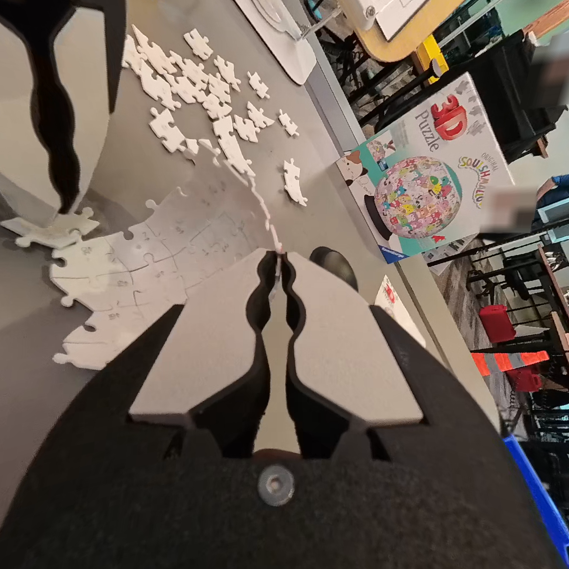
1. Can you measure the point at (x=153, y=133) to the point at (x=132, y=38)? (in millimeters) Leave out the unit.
93
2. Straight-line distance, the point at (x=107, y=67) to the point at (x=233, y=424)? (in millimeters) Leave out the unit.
157
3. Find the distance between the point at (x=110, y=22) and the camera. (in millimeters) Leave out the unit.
120
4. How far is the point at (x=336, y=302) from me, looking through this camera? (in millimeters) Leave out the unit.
96
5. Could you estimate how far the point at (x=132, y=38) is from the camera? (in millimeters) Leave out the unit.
247
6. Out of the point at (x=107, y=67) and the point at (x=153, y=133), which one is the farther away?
point at (x=153, y=133)
